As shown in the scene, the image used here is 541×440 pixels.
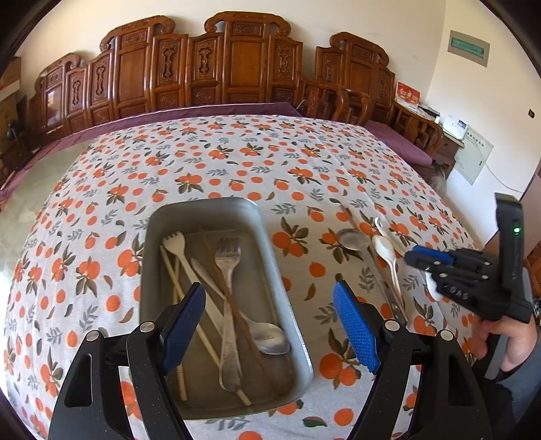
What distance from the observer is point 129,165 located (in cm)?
35.1

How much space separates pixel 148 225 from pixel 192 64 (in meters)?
1.213

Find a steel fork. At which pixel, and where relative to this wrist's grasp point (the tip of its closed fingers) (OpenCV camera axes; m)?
[228, 338], offset (-0.038, 0.065, 0.041)

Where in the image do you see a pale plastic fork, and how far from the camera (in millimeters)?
[179,250], 208 millimeters

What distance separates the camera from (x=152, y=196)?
11.62 inches

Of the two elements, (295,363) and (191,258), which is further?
(191,258)

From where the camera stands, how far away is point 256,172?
366 mm

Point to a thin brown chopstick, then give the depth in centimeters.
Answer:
(222, 281), 20.8 centimeters

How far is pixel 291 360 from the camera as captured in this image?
6.53 inches

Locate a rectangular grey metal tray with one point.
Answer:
(287,298)

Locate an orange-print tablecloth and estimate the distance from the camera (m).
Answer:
(203, 169), 0.357 m

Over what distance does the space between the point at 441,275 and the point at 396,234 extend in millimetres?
161

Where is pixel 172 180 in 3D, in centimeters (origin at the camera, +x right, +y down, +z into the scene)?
(-17.0, -8.7, 32.7)

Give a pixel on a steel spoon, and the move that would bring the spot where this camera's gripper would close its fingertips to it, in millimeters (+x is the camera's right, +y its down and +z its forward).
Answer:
(271, 335), offset (1, 62, 44)

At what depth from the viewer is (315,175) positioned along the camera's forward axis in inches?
15.14

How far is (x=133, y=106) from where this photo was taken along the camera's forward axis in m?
0.890

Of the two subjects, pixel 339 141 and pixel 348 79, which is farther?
pixel 348 79

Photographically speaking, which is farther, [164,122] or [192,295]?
[164,122]

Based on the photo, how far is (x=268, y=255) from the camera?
199 mm

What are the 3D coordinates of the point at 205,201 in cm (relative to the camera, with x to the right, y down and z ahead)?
(-7.3, -3.3, 22.5)

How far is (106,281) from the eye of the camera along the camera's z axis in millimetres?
190

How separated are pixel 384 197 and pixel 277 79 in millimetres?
1093

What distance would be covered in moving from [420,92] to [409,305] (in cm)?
207.5
